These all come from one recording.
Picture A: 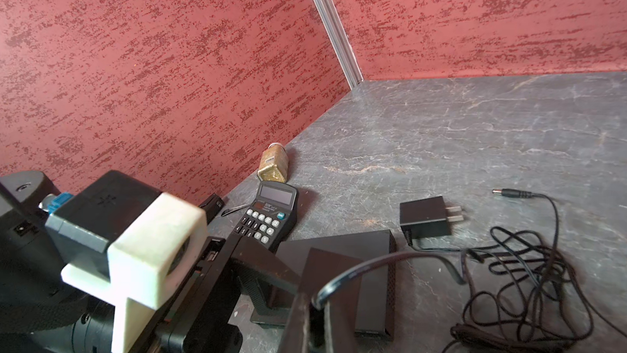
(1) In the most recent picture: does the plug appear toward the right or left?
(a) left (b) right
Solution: b
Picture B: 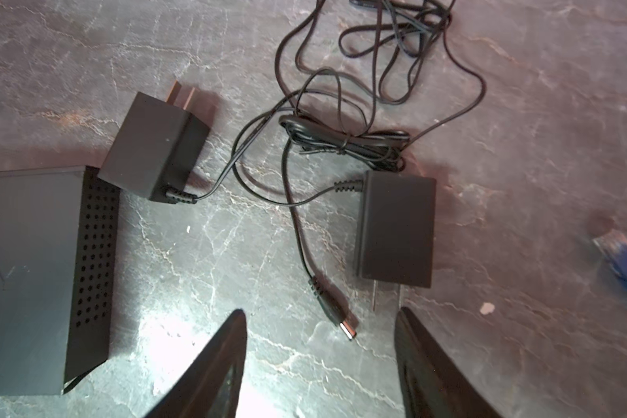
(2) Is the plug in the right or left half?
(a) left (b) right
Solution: a
